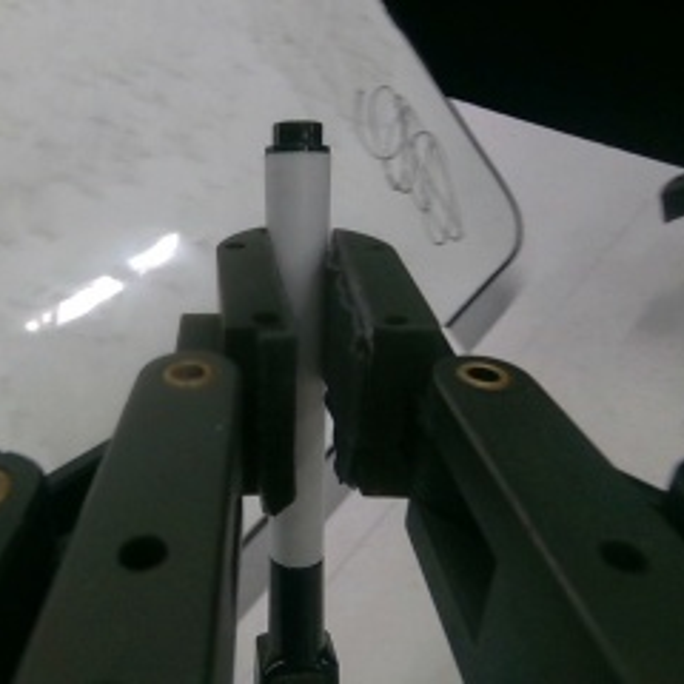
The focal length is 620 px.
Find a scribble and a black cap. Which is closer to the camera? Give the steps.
Scribble: at (400, 143), depth ~ 30.8 cm
Black cap: at (294, 135), depth ~ 10.4 cm
Depths: 10.4 < 30.8
Answer: black cap
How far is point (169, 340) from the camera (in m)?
0.220
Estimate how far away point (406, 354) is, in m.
0.085
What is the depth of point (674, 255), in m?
0.376
